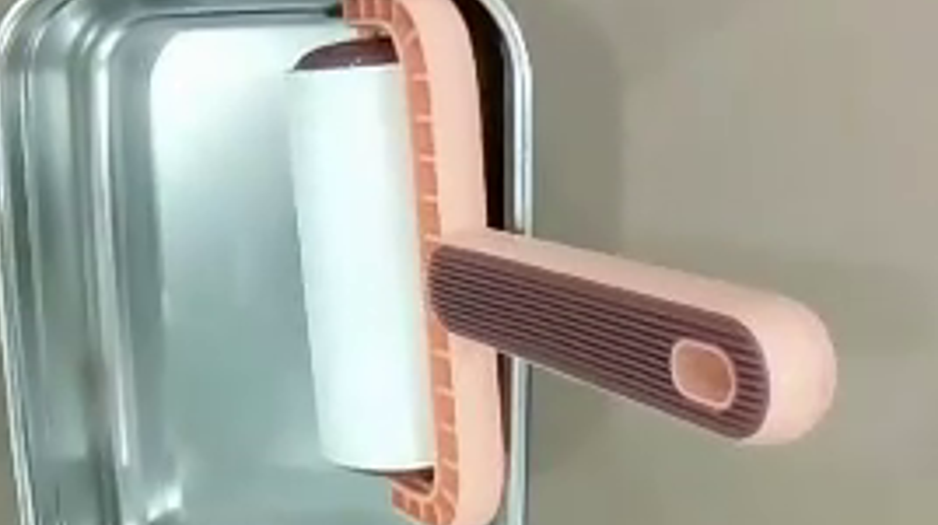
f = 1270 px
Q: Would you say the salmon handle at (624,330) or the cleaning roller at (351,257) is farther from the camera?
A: My answer is the cleaning roller.
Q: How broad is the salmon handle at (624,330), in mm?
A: Around 24 mm across.
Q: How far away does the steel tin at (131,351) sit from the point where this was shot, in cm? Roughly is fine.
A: It's 36 cm away.
